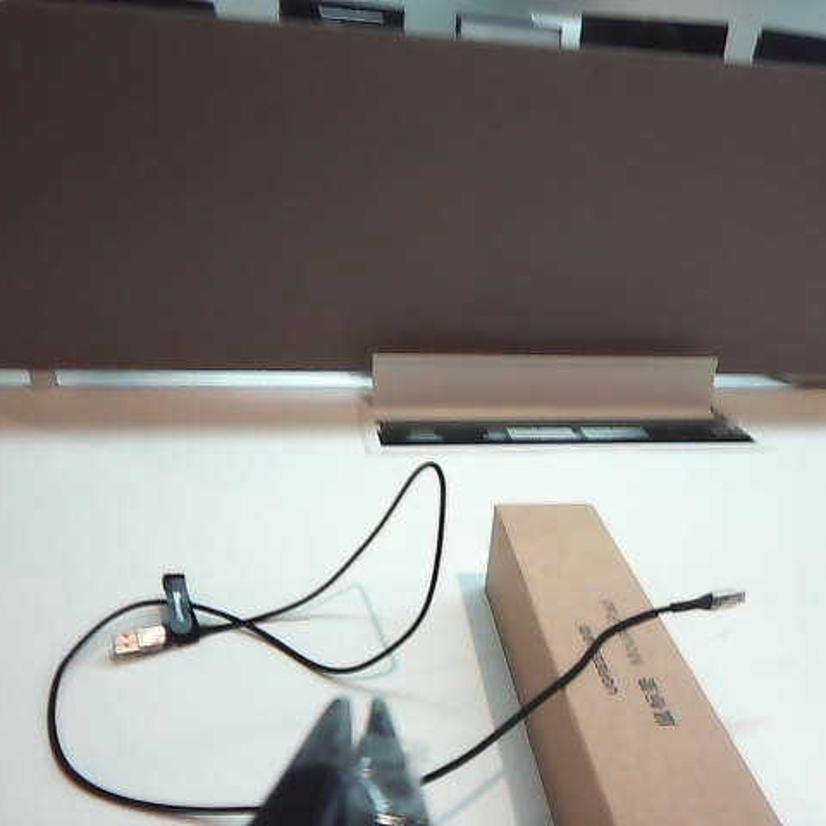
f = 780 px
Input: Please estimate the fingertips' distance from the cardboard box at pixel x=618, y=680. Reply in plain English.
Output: Right now, the cardboard box at pixel x=618, y=680 is 0.294 m from the gripper tips.
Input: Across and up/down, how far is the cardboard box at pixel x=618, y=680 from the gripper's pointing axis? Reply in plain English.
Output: The sideways and vertical offset from the gripper's axis to the cardboard box at pixel x=618, y=680 is 0.092 m right and 0.202 m down.
